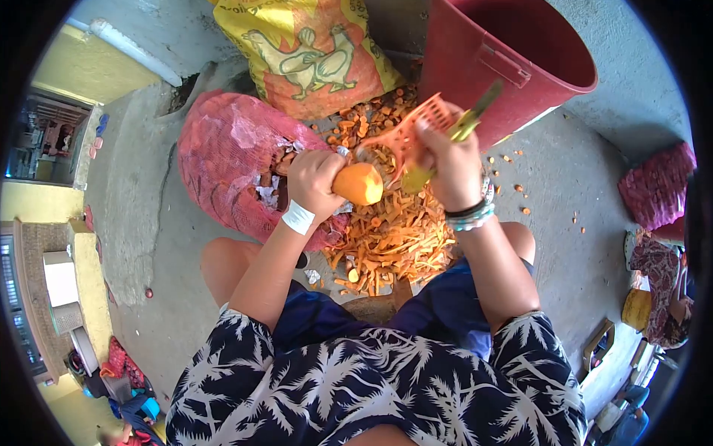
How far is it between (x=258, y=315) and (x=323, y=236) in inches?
18.35

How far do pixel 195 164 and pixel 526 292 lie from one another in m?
0.85

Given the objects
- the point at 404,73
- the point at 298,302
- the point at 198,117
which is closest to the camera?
the point at 298,302

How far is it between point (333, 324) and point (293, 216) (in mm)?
225

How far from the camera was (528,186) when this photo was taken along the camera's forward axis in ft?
2.35

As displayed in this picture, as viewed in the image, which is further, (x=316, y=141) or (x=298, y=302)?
(x=316, y=141)

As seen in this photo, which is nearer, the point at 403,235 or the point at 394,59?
the point at 403,235

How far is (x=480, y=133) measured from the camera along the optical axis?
1.876 feet

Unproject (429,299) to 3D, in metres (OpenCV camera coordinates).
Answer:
(0.126, 0.131, 0.368)

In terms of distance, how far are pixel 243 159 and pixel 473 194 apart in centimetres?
67.5

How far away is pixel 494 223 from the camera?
8.71 inches

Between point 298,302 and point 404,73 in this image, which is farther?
point 404,73

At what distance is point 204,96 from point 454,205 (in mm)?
948

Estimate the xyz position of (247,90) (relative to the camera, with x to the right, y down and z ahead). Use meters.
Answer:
(-0.547, -0.674, 0.935)

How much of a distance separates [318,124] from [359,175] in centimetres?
67.2

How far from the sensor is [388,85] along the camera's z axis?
0.73 m

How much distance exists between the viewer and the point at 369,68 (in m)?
0.62

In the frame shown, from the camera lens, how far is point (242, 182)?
0.71m

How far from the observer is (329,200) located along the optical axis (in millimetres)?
275

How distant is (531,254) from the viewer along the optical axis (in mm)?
301

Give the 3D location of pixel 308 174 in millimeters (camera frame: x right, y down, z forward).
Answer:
(-55, -55, 254)

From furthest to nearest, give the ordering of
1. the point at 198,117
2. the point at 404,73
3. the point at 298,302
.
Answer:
the point at 404,73 > the point at 198,117 > the point at 298,302

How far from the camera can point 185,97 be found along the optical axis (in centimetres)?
102.2
